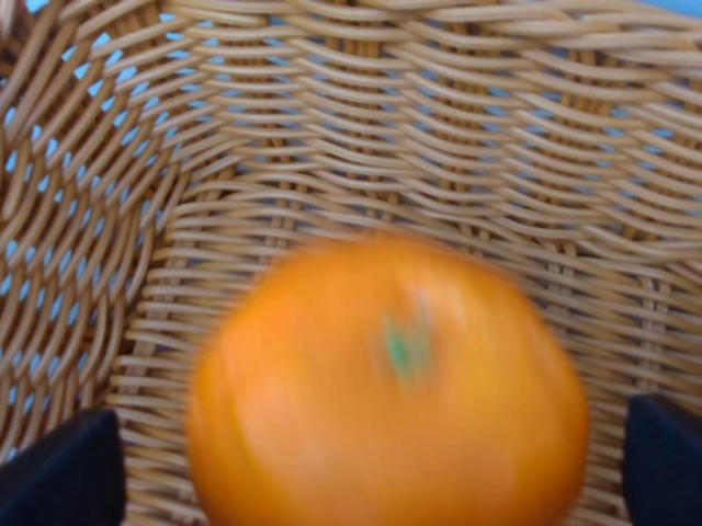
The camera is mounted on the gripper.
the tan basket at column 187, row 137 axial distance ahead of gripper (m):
0.068
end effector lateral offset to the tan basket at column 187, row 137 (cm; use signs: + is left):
4.5
